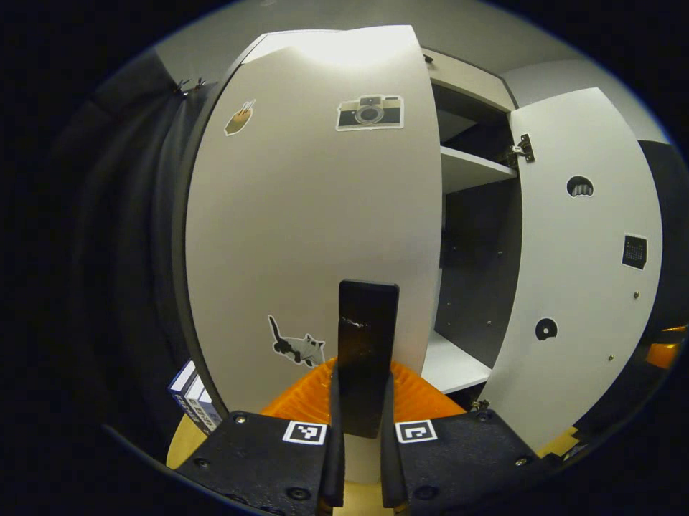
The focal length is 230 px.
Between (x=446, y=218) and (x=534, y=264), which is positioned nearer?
(x=534, y=264)

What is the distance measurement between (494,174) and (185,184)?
469 millimetres

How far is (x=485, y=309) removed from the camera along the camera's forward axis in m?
0.40

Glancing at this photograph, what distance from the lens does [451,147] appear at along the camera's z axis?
0.50 m

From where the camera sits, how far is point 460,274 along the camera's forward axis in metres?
0.50

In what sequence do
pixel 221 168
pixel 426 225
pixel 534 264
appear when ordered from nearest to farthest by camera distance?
pixel 426 225, pixel 221 168, pixel 534 264

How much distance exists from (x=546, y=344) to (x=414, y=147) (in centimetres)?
35.8

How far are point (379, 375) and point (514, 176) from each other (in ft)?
1.37

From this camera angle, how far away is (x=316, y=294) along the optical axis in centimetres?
15.4

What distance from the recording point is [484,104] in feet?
0.89

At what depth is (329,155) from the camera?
0.14 meters

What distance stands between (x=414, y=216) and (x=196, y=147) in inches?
9.83

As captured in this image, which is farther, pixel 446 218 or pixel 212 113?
pixel 446 218

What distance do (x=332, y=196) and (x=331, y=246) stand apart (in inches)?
1.49

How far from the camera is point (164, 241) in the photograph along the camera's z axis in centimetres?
56.5

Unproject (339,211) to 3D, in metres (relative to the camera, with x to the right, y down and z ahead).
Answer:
(-0.003, -0.034, 0.147)

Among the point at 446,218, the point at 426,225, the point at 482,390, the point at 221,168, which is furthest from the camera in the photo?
the point at 446,218

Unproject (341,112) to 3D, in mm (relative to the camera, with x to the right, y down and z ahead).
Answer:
(-5, -123, 138)

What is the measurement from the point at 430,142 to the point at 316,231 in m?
0.10

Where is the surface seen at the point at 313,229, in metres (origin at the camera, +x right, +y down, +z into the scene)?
(-0.020, -0.021, 0.151)

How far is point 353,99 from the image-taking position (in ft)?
0.44

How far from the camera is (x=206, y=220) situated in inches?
7.93

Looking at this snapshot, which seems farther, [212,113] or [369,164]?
[212,113]
